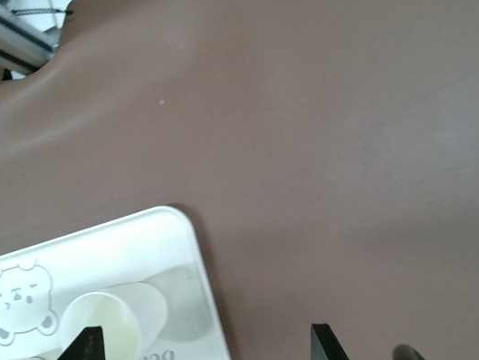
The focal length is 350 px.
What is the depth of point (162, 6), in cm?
36.6
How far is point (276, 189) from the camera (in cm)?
34.1
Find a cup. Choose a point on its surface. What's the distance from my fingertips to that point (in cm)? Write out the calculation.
Where the fingertips would meet: pixel (207, 330), depth ≈ 16.4 cm
Cup: pixel (130, 312), depth ≈ 29.6 cm
Forward = object depth - fingertip depth = 29.6 - 16.4 = 13.2 cm
Right of the fingertips ≈ -7.3 cm
Down from the fingertips ≈ 3.3 cm
Straight-line distance = sqrt(forward^2 + right^2 + down^2) = sqrt(13.2^2 + (-7.3)^2 + 3.3^2) = 15.4 cm
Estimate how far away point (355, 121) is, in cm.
32.4
